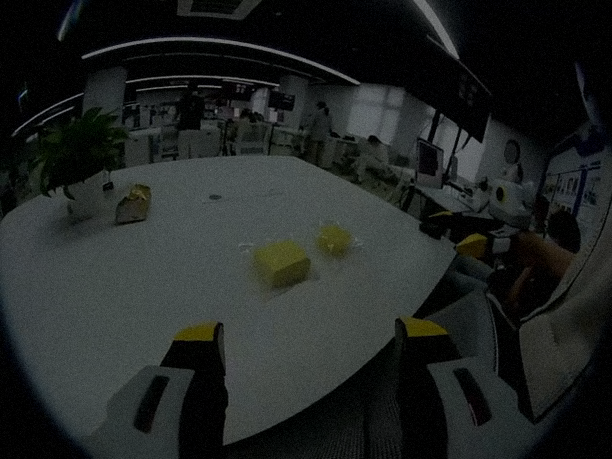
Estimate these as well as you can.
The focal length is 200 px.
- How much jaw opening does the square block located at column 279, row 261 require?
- About 98 millimeters across.
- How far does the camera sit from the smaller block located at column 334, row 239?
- Roughly 453 millimeters.
